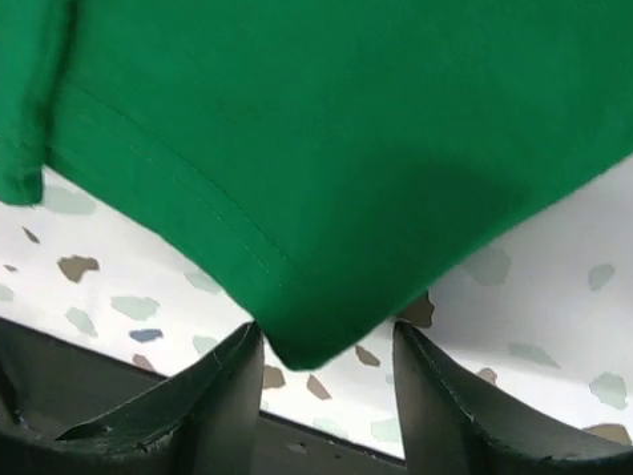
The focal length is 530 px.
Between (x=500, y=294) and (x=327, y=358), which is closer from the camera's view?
(x=500, y=294)

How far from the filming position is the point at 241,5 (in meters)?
0.10

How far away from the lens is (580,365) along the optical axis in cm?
13.6

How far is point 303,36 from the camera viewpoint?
0.10 meters

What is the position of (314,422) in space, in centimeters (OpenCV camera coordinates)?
(-0.1, 6.9, 19.2)

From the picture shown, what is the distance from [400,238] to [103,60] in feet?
0.26

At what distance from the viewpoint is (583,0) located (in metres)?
0.09

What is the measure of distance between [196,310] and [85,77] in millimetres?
78

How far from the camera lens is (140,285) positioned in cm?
17.2

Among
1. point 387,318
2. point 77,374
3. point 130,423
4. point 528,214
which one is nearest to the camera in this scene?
point 130,423

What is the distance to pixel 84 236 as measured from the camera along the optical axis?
165mm

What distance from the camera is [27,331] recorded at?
0.21 metres

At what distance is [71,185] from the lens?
0.15 meters

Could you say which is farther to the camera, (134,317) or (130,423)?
(134,317)

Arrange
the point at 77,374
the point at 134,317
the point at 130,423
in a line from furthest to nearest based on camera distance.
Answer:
the point at 77,374
the point at 134,317
the point at 130,423

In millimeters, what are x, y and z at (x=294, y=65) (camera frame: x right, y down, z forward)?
(-4, -34, 106)

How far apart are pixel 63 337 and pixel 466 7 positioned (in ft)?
0.63

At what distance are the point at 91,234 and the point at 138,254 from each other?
0.053 feet

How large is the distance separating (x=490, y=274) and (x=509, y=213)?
0.02 m

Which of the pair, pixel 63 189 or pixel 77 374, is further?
pixel 77 374

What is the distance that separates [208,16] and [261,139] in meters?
0.03

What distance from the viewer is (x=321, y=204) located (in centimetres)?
12.2

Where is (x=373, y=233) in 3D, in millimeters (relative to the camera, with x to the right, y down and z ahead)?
(13, -1, 122)
